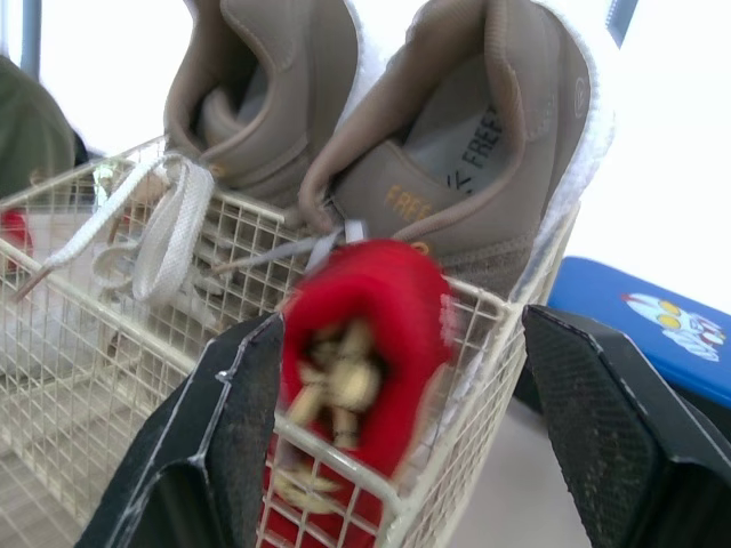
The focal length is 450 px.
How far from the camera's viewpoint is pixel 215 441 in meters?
0.063

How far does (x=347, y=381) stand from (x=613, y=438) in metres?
0.070

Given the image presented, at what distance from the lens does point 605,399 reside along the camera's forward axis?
0.069 m

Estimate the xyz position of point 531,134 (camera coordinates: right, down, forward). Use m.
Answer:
(0.057, -0.048, 0.150)

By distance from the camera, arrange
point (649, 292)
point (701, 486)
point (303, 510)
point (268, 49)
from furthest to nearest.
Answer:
1. point (649, 292)
2. point (268, 49)
3. point (303, 510)
4. point (701, 486)

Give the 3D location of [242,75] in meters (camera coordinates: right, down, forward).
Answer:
(-0.064, -0.105, 0.235)

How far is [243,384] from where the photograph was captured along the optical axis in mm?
75

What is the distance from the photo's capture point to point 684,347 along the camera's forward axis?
37.9 cm

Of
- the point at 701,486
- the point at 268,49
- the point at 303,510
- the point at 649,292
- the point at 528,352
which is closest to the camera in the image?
the point at 701,486

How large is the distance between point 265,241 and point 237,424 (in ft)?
0.549

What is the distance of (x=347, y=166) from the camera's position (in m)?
0.187

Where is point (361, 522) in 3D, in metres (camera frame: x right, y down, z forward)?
(-0.001, 0.073, 0.131)

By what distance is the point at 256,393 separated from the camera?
0.082 meters

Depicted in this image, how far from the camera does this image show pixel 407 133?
19.1cm

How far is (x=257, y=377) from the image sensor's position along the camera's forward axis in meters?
0.083

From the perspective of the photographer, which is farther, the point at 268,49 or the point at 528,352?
the point at 268,49

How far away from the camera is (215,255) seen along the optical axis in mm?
241

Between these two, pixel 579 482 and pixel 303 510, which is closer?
pixel 579 482

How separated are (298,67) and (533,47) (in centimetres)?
10.8

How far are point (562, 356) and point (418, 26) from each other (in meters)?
0.126

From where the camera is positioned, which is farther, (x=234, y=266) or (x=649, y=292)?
(x=649, y=292)

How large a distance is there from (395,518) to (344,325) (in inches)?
2.19
